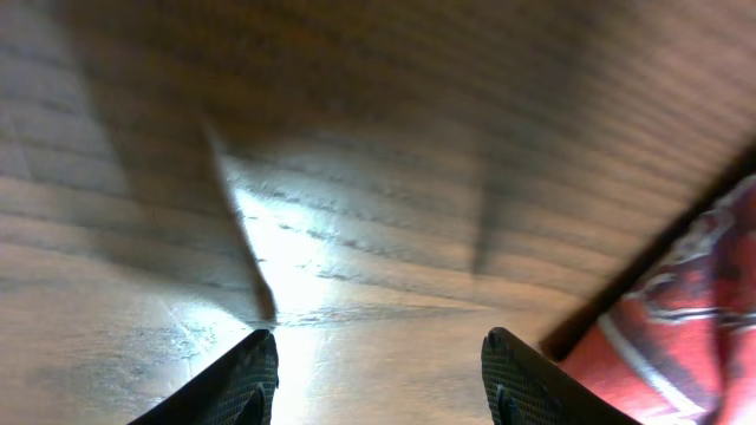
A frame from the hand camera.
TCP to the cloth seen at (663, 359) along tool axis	1.7 cm
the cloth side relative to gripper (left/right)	Right
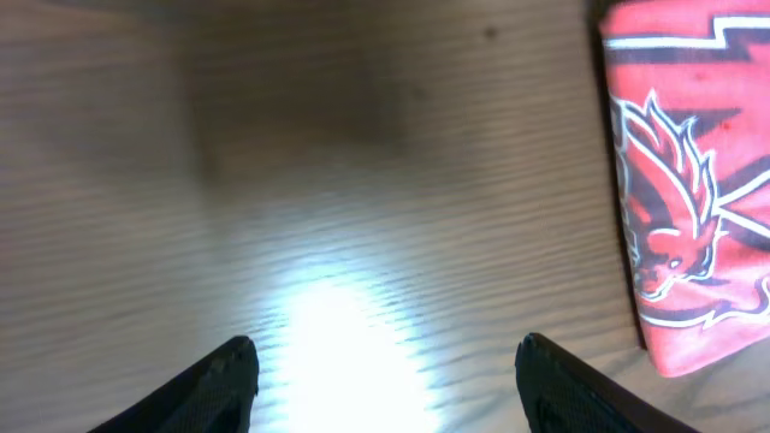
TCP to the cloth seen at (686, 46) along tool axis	10.0 cm
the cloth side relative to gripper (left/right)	Right
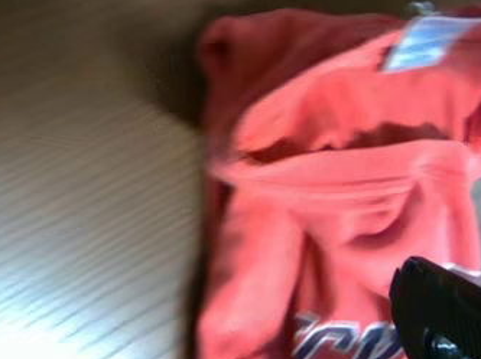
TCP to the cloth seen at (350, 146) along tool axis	10.2 cm
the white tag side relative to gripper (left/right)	Right
